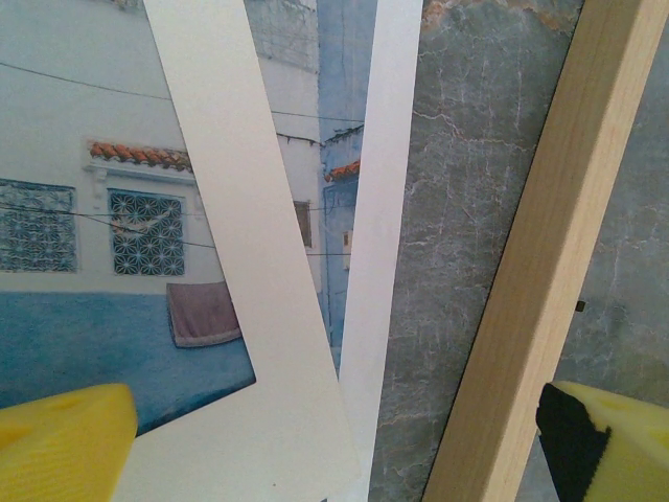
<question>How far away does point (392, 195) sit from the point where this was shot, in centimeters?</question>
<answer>13.8 centimeters</answer>
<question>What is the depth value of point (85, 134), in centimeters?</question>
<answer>9.5 centimeters</answer>
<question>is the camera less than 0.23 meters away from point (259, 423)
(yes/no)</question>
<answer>Yes</answer>
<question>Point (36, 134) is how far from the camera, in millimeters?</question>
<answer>90 millimeters</answer>
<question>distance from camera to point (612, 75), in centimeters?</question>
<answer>15.5 centimeters</answer>
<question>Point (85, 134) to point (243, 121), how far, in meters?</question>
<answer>0.038 meters</answer>
